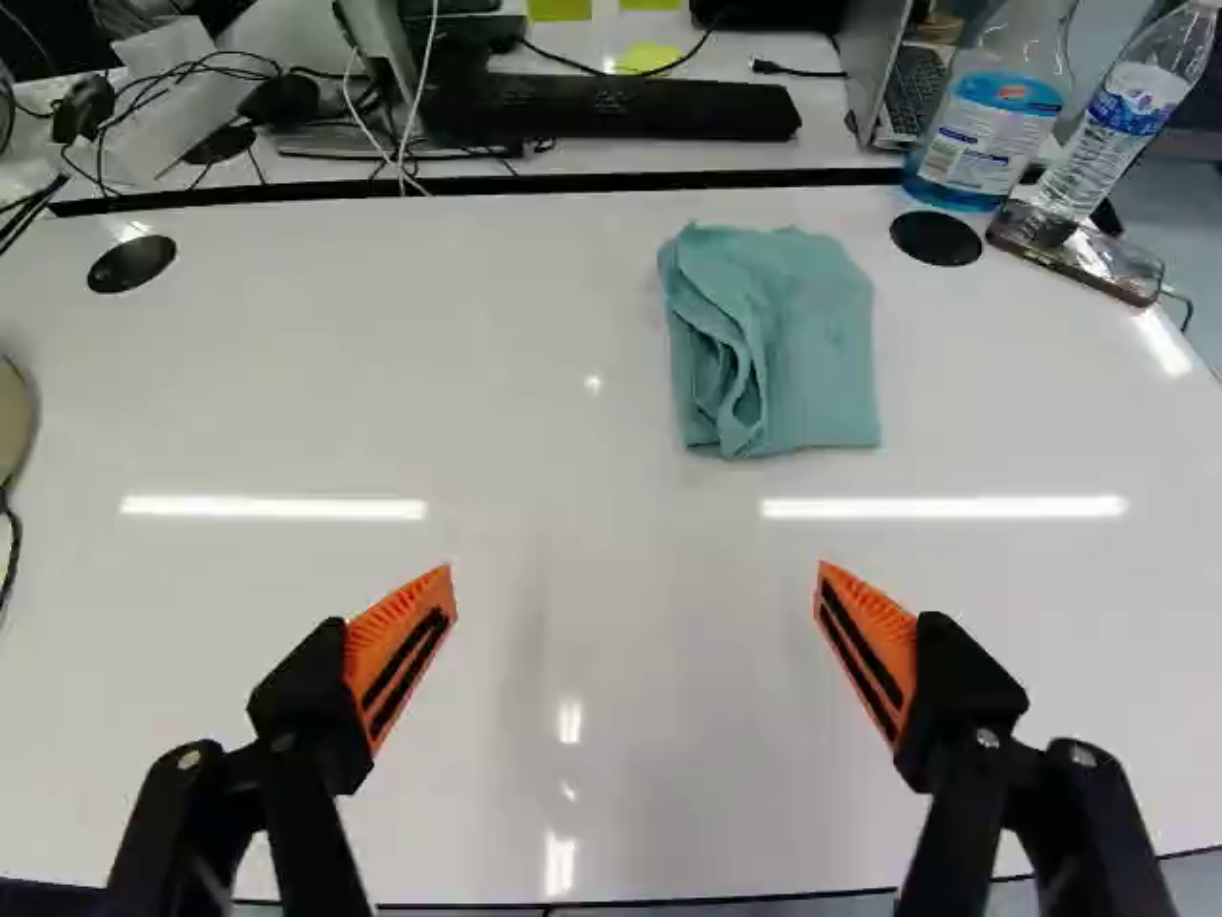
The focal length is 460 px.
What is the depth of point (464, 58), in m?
0.601
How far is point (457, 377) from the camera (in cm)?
37.9
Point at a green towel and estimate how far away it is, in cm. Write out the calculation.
Pixel: (768, 344)
Edge pixels: (670, 343), (871, 334)
Apparent span = √((871 - 670)² + (343 - 334)²) = 201 px
Actual span ≈ 16.3 cm
Distance from the camera = focal length · actual span / apparent span = 460 · 16.3 / 201 = 37.3 cm
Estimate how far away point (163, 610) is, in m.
0.284
